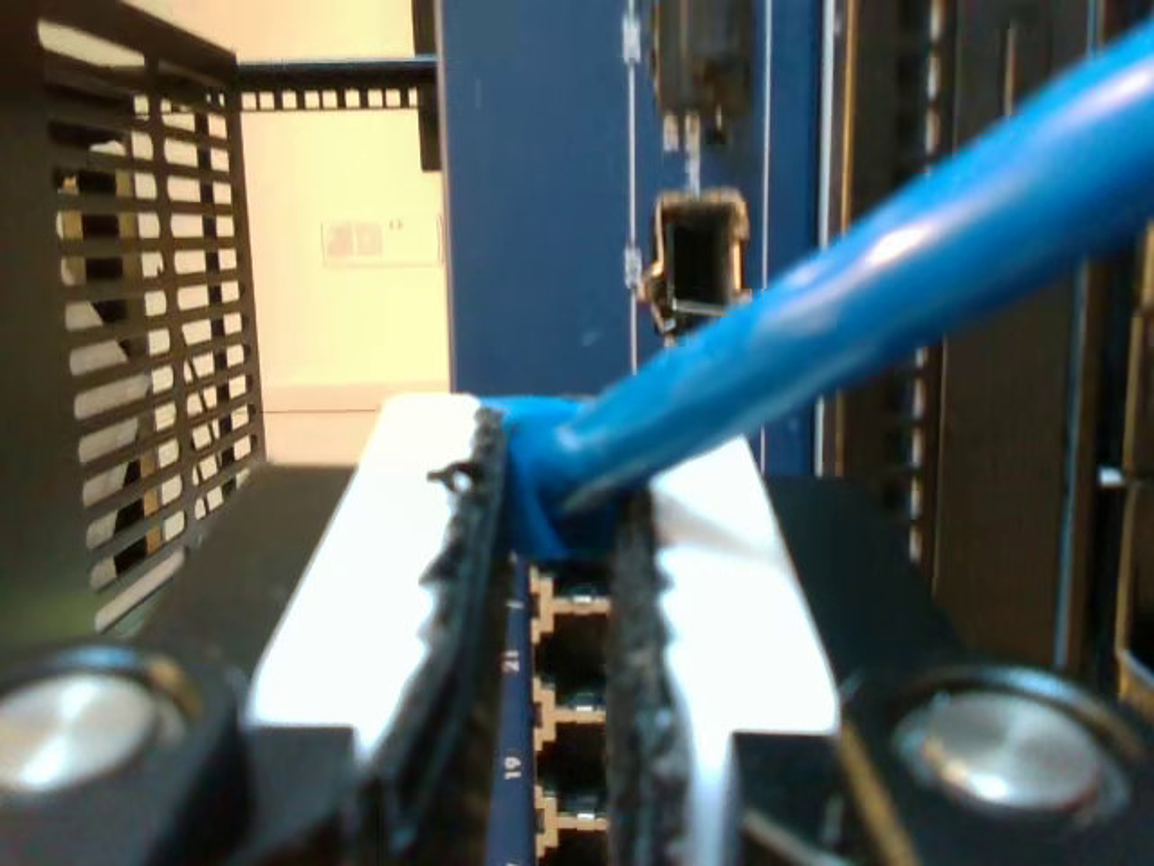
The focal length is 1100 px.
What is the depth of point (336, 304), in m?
2.730
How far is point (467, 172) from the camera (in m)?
0.132
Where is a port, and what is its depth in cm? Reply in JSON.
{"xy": [695, 278], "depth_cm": 13.4}
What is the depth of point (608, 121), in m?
0.130
